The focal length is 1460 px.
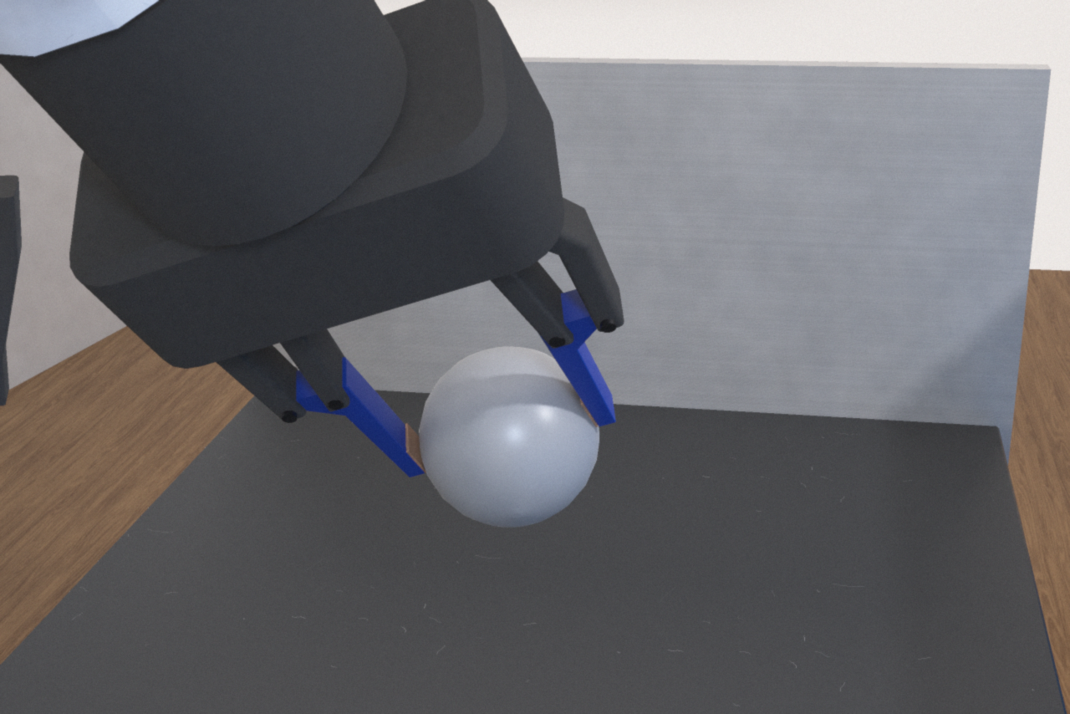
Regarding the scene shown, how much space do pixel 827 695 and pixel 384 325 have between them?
556mm

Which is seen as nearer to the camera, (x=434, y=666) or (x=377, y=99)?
(x=377, y=99)

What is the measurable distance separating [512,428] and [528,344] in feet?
2.646

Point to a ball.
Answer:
(507, 437)

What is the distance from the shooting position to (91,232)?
34.4 cm

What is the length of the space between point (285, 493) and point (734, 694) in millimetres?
405

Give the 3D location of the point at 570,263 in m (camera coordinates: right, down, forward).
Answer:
(0.009, -0.024, 0.381)

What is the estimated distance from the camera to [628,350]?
1.224m

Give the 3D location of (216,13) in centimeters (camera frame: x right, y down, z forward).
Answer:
(-6.0, -6.4, 27.4)

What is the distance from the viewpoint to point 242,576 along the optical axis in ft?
3.234

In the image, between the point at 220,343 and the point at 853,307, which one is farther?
the point at 853,307

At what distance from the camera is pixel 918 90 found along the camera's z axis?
3.615 feet

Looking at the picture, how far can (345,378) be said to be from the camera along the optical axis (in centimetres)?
42.3

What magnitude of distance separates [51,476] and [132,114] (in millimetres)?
2964

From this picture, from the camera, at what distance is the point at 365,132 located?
31.4cm

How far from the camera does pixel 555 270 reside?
121.0 centimetres

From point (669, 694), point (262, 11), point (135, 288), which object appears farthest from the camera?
point (669, 694)

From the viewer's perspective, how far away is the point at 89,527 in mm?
2861
